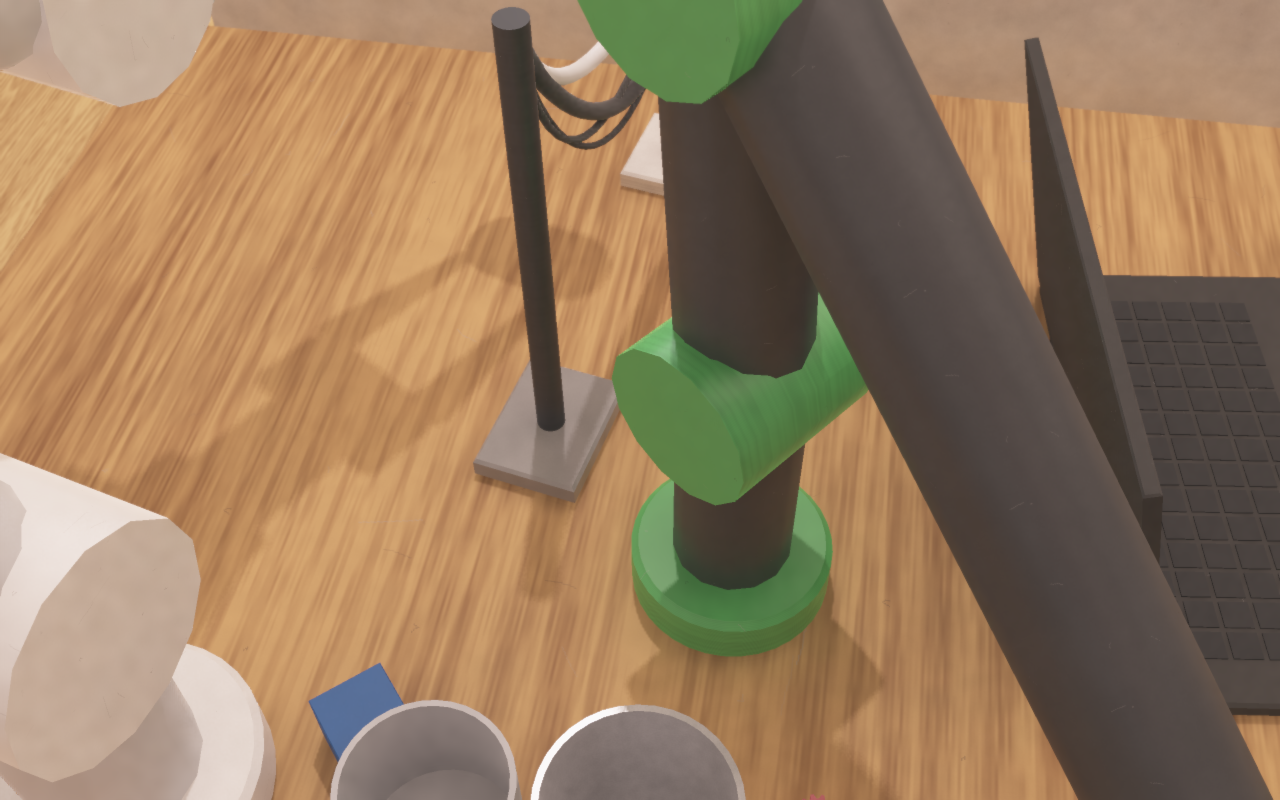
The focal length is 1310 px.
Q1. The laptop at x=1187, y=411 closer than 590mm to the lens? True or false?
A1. false

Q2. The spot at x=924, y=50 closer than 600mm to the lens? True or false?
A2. false

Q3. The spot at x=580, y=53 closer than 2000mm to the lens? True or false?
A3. true

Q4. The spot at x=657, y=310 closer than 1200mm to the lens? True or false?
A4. true

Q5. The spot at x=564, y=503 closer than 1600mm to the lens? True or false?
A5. true

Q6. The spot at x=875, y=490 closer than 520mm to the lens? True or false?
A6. false

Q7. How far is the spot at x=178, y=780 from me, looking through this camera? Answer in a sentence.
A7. The camera is 627mm from the spot at x=178, y=780.

